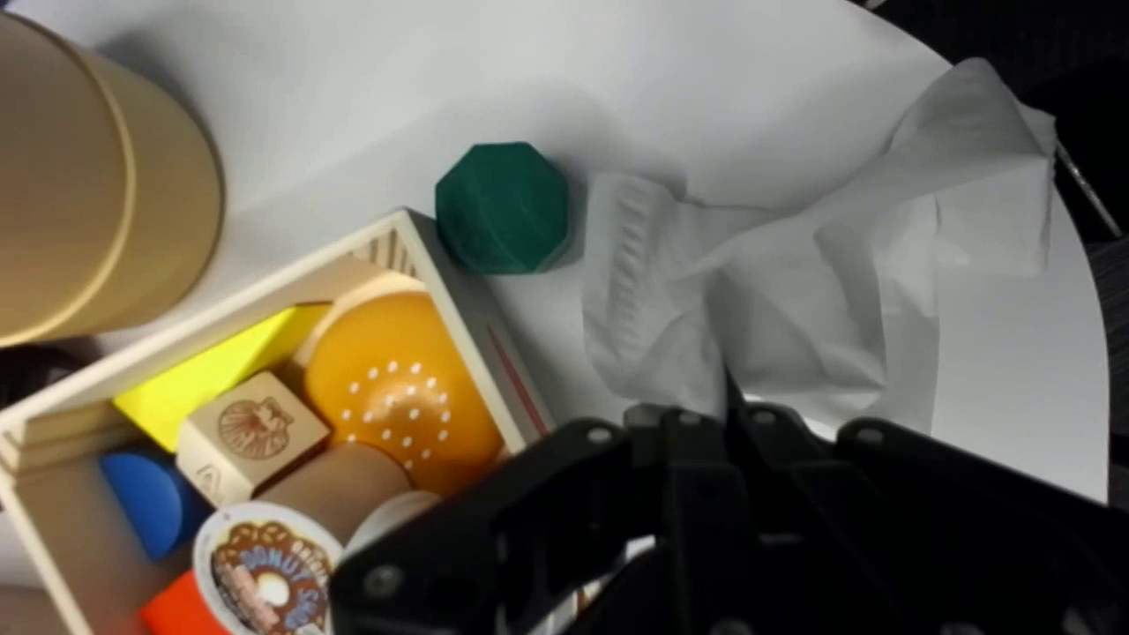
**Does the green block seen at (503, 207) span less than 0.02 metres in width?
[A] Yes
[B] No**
B

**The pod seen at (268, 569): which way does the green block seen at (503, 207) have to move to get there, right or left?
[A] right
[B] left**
B

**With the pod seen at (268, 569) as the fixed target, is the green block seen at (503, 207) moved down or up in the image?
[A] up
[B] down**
B

